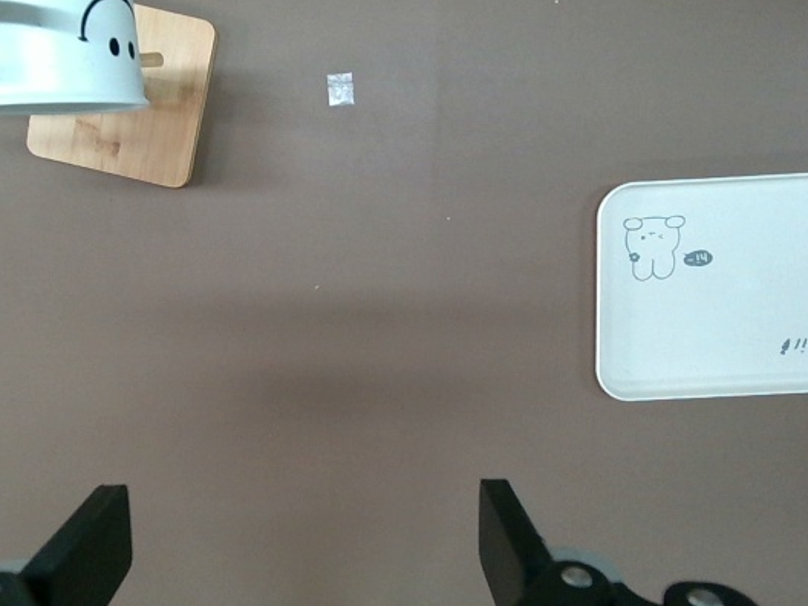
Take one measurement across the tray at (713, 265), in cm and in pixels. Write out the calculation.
Physical size ≈ 21.8 cm
Edges: (713, 179), (713, 395)
Size in the image = 395 − 179 = 216 px
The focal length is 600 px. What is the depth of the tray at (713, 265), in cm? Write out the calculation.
Distance = focal length × physical size / size in the image = 600 × 21.8 / 216 = 60.6 cm
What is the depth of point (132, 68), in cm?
32.8
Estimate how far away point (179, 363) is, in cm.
61.2
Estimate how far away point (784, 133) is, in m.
0.562
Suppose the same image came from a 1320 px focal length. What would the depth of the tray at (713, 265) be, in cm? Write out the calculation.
Distance = focal length × physical size / size in the image = 1320 × 21.8 / 216 = 133.2 cm
